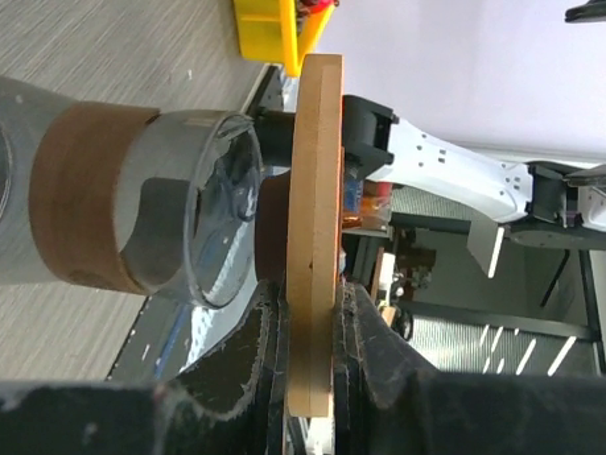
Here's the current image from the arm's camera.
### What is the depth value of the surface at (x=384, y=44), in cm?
81 centimetres

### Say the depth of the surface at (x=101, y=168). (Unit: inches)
6 inches

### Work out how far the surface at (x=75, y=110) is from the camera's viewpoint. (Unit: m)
0.18 metres

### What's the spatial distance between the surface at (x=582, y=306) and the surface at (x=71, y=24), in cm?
523 centimetres

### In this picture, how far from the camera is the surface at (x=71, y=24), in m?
0.28 metres

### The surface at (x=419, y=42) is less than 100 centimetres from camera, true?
Yes

